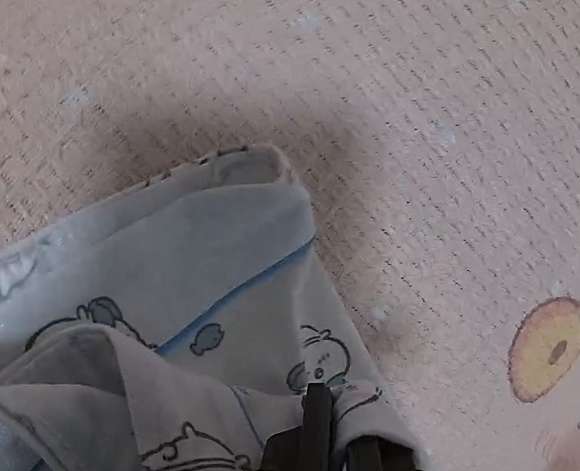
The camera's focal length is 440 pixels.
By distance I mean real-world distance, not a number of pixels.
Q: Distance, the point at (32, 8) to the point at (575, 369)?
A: 32.6 cm
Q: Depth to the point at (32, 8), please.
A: 10.7 cm
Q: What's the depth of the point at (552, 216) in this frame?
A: 18.0 cm
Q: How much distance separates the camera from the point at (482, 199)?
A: 17.3 cm
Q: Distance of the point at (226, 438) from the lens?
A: 10.8 cm
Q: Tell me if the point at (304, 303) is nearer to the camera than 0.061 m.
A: No
